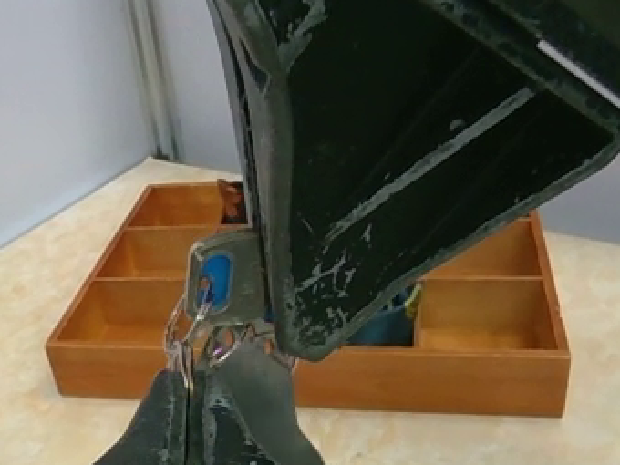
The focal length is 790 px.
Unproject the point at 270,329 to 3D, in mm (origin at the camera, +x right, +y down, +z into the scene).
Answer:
(-9, 21, 170)

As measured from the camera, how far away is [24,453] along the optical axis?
0.510 m

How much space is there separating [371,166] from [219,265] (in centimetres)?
3.6

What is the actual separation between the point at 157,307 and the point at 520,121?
50.2cm

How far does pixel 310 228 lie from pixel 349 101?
0.088 feet

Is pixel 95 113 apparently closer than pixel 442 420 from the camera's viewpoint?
No

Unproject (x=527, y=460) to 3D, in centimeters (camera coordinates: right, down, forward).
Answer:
(12.8, 13.7, 48.4)

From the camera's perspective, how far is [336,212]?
15.0cm

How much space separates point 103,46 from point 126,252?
314 mm

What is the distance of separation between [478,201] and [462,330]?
17.54 inches

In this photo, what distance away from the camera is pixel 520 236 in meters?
0.637

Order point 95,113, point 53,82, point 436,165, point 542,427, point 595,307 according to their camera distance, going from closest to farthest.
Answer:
1. point 436,165
2. point 542,427
3. point 595,307
4. point 53,82
5. point 95,113

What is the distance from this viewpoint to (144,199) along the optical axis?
0.737 metres

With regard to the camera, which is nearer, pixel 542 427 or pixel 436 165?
pixel 436 165

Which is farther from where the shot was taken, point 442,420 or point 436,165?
point 442,420

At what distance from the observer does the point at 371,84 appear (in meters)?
0.135

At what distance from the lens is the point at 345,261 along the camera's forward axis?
0.523 feet

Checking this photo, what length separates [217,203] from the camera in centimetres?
75.8

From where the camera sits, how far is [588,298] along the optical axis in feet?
2.066

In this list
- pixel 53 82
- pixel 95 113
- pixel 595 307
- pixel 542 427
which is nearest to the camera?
pixel 542 427

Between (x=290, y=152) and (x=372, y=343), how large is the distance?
1.283 feet

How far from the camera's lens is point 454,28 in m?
0.133

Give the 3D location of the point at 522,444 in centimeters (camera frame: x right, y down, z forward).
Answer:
(12.8, 13.0, 49.7)
